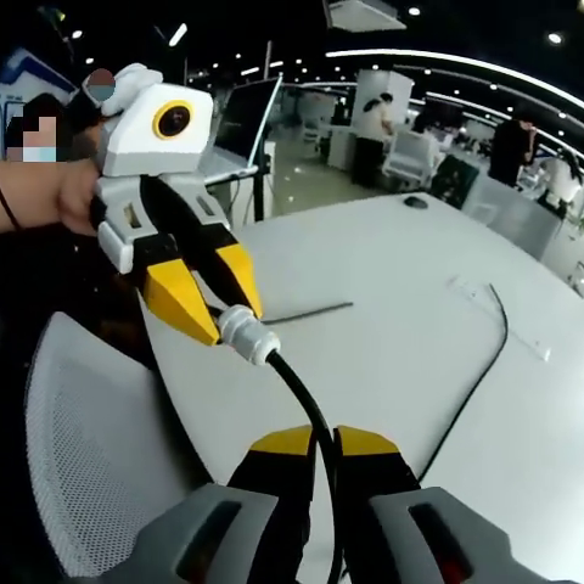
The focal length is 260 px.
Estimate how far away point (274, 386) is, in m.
0.326
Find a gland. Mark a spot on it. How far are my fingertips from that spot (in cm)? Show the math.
Where the fingertips would meet: pixel (323, 420), depth ~ 12.5 cm
Gland: pixel (250, 335), depth ~ 12.1 cm
Ahead = object depth - fingertip depth = 12.1 - 12.5 = -0.4 cm
Right of the fingertips ~ -3.6 cm
Down from the fingertips ~ -4.6 cm
Total distance = sqrt(ahead**2 + right**2 + down**2) = sqrt((-0.4)**2 + (-3.6)**2 + (-4.6)**2) = 5.9 cm
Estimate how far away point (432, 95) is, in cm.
369.7
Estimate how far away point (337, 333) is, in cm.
40.5
